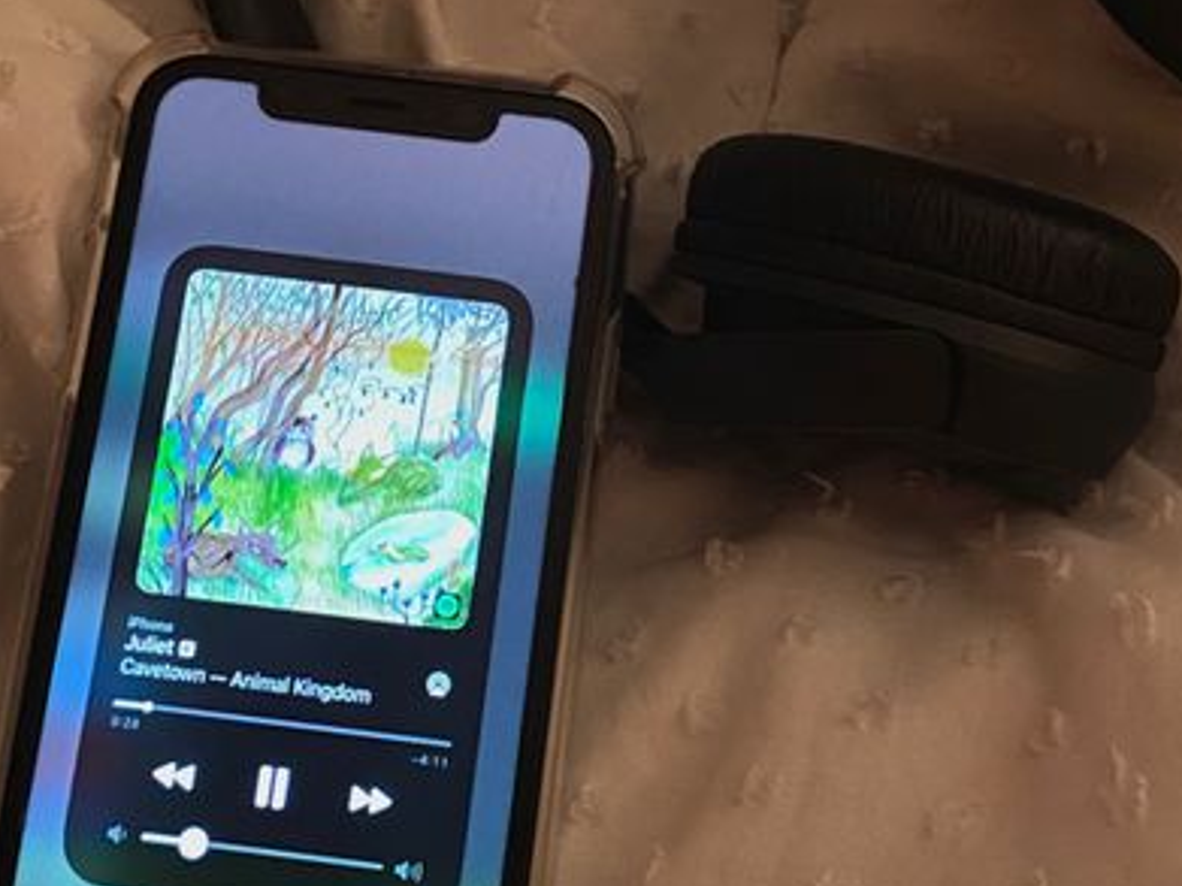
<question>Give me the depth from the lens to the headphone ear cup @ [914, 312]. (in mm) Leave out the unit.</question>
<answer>519</answer>
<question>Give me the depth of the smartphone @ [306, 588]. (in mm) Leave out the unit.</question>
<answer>542</answer>
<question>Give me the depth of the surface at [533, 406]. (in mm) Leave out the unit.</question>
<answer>551</answer>
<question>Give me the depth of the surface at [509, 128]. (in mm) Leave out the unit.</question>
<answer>567</answer>
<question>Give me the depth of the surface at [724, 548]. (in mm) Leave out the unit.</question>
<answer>558</answer>
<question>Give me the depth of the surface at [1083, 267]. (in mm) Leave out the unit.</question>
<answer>522</answer>
